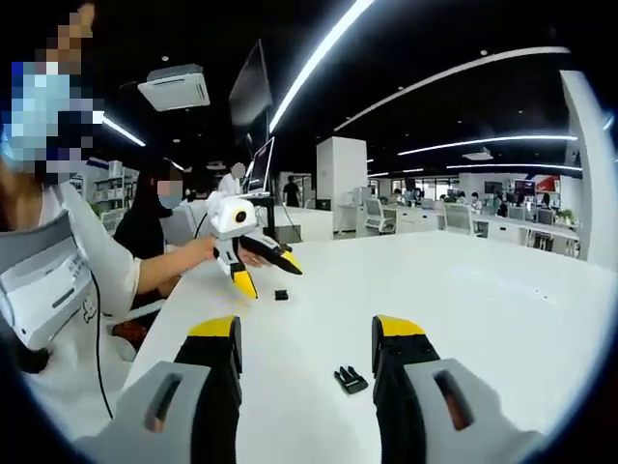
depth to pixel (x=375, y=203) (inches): 134.9
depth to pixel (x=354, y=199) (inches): 181.1
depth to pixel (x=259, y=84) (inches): 25.6
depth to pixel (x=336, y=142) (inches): 194.0
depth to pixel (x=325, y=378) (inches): 6.1
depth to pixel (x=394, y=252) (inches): 23.3
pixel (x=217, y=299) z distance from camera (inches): 12.2
